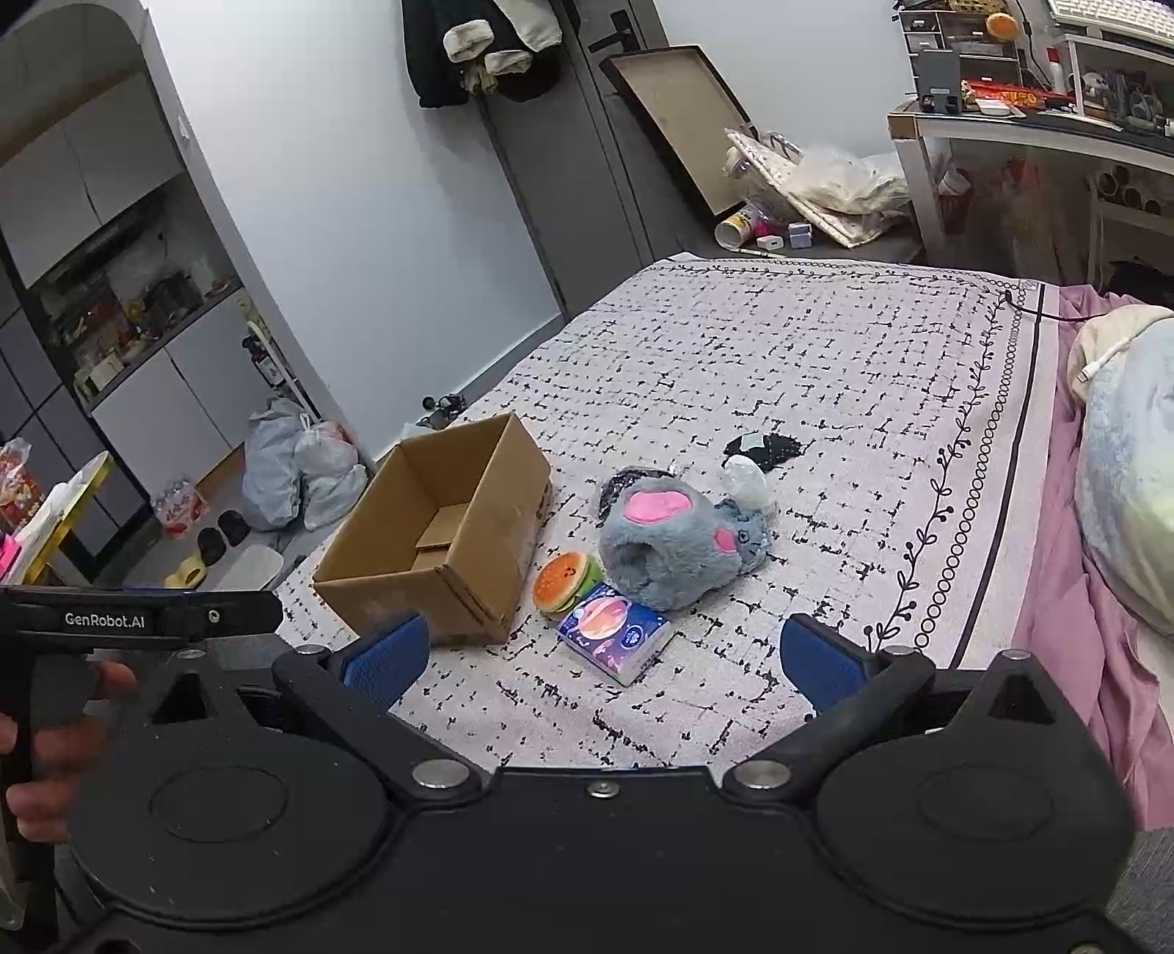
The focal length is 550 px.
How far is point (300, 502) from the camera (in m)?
1.598
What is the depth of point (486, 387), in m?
1.846
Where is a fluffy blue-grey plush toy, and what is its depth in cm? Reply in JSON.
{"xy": [670, 548], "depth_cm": 34.8}
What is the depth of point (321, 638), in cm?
50.0
